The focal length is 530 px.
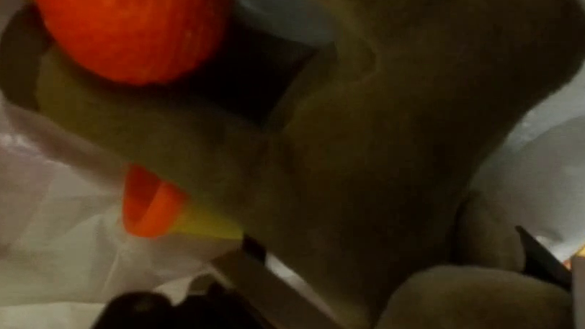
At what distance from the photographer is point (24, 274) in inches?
8.20

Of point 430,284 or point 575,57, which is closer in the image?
point 575,57

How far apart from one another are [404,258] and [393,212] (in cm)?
1.3

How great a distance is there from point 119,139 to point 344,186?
0.188 ft

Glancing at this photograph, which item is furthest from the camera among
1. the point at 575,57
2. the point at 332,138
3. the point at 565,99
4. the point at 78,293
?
the point at 78,293

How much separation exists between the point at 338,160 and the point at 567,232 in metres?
0.086

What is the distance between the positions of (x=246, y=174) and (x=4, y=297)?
0.469ft

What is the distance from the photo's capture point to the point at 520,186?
0.511ft

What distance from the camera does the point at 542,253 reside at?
144 mm

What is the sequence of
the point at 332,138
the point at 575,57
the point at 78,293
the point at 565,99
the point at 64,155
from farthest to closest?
the point at 78,293, the point at 64,155, the point at 565,99, the point at 332,138, the point at 575,57

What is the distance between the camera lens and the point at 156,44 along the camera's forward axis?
0.108 metres

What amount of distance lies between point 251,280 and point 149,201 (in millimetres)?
54

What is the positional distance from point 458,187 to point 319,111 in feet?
0.119

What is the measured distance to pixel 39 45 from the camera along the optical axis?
0.131 m

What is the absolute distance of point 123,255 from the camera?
0.210 meters

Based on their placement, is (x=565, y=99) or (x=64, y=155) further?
(x=64, y=155)

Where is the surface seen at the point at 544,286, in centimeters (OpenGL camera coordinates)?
(5.7, -2.8, -12.0)

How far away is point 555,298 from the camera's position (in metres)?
0.116

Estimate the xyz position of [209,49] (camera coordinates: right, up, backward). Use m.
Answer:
(-0.018, 0.025, -0.117)

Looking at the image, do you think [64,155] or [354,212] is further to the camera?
[64,155]

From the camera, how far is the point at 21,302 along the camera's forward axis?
21.3cm

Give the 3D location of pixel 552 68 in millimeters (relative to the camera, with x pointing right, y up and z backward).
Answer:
(49, 18, -100)

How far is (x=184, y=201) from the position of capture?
6.05 inches
